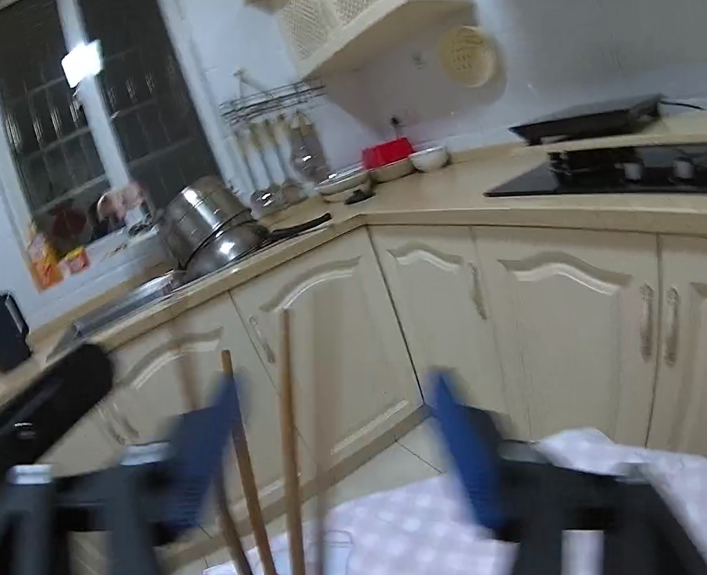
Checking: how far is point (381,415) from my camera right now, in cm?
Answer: 126.7
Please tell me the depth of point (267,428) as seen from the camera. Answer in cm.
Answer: 106.9
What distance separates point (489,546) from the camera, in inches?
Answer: 9.0
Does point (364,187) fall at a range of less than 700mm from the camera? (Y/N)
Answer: N
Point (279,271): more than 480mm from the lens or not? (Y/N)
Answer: Y
